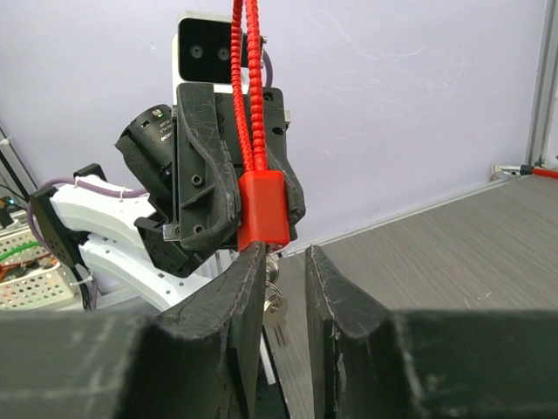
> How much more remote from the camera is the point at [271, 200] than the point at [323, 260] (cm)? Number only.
3.1
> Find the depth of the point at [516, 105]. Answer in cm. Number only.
80.4
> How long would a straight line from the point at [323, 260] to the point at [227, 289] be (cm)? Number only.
3.7
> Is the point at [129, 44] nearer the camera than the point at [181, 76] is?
no
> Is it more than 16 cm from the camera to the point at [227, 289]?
no
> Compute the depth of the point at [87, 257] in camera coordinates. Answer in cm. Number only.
50.7
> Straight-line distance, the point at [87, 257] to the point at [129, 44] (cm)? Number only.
32.4
